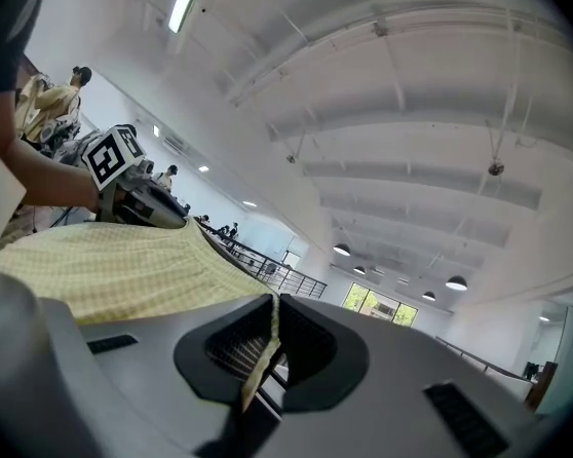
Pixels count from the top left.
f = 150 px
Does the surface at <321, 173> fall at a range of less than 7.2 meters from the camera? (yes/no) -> yes
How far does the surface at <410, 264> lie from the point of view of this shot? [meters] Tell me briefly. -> That's 5.20 meters.
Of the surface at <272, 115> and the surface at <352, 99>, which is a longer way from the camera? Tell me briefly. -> Farther: the surface at <272, 115>
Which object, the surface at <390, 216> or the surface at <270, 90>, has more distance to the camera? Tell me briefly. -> I'd go with the surface at <390, 216>.
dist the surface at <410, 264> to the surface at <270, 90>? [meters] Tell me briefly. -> Around 7.18 meters.
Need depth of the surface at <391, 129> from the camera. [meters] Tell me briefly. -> 2.05 meters, roughly.
